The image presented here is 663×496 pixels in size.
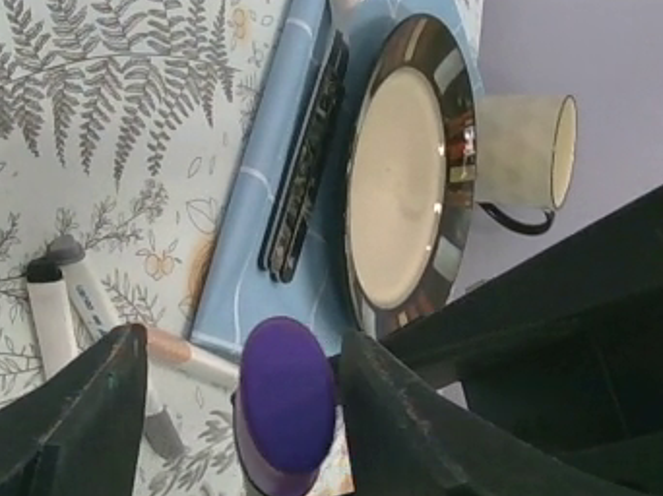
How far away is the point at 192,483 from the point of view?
0.365 m

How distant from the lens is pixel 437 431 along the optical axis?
9.6 cm

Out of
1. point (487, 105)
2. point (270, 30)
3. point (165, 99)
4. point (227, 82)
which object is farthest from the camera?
point (487, 105)

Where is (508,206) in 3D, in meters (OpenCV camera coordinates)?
(0.139, -0.033, 0.623)

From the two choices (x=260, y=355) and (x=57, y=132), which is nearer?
(x=260, y=355)

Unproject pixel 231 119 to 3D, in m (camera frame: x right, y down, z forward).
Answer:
(-0.048, -0.061, 0.358)

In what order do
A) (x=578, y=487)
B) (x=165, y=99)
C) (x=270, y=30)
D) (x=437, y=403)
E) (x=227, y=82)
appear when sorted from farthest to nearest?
(x=270, y=30)
(x=227, y=82)
(x=165, y=99)
(x=437, y=403)
(x=578, y=487)

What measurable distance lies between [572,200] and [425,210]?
0.646 ft

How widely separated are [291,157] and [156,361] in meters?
0.135

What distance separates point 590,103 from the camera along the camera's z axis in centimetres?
68.8

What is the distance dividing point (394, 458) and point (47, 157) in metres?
0.203

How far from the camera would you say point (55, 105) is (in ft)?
0.856

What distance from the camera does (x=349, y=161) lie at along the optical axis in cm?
41.5

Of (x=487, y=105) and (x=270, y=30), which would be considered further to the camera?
(x=487, y=105)

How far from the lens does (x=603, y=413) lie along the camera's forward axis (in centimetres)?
19.2

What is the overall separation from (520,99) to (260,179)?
1.008ft

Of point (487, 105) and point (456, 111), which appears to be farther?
point (487, 105)

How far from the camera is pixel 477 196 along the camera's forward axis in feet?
2.059

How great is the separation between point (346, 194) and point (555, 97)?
10.07 inches

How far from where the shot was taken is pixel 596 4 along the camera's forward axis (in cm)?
68.3

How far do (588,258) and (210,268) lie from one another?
8.32 inches

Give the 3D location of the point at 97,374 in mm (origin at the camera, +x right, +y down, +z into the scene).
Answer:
(-36, 19, 113)

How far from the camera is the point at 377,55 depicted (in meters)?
0.427
